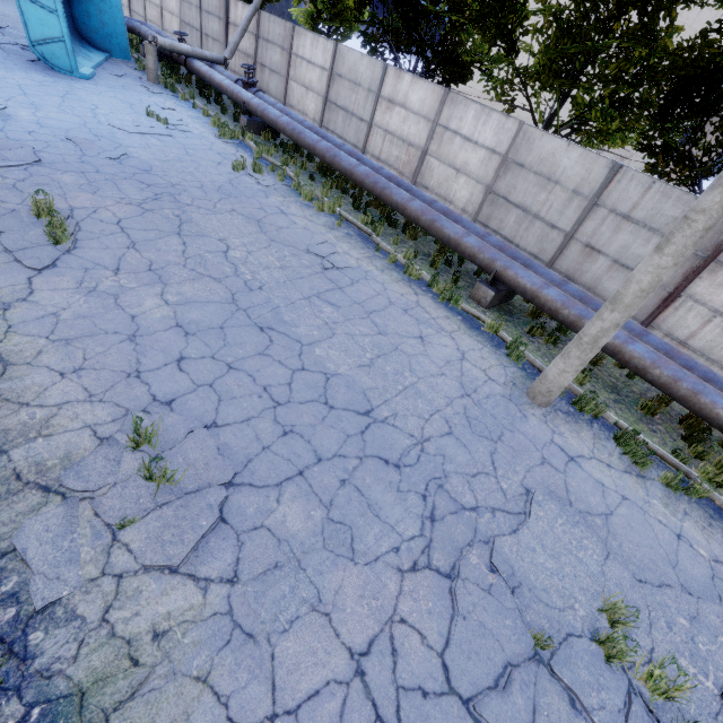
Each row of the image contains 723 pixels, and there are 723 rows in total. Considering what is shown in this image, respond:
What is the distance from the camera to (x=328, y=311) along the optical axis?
718 centimetres

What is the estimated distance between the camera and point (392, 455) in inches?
199

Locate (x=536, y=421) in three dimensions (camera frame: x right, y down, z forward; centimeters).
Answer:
(317, 110, 656)

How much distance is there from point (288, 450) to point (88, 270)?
4661mm

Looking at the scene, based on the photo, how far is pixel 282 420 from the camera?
16.2 feet

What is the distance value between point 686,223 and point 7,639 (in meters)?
8.29

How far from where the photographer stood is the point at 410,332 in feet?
24.6

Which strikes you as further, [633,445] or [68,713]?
[633,445]

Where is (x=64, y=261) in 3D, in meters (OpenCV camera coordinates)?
(-4.91, -1.66, 5.99)

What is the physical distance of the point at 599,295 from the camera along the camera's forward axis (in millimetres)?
9984

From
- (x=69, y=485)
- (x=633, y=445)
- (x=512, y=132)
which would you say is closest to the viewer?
(x=69, y=485)

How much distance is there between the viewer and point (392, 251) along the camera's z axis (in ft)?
32.7

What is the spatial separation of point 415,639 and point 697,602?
4028mm

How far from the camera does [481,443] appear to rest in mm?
5754

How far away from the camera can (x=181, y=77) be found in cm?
1736

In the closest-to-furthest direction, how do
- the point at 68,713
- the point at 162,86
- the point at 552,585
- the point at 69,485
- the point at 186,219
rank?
the point at 68,713
the point at 69,485
the point at 552,585
the point at 186,219
the point at 162,86

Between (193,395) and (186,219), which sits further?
(186,219)

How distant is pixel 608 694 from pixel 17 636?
5.34m

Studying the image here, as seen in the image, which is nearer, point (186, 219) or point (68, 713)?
point (68, 713)

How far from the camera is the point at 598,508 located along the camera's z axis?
5.47 metres

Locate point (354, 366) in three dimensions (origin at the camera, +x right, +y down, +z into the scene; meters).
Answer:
(-0.13, 0.09, 6.20)

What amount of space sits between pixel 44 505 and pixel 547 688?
5181mm

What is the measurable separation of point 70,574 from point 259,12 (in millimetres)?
22286
